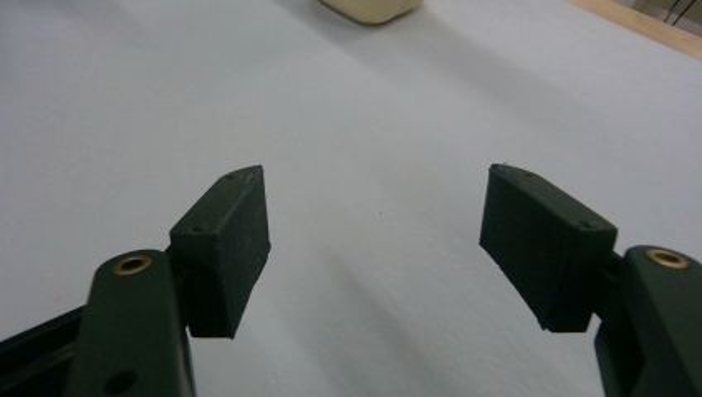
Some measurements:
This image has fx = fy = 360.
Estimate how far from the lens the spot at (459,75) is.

approximately 25.5 centimetres

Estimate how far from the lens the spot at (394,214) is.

approximately 18.1 centimetres

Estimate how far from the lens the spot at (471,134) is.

approximately 21.9 centimetres

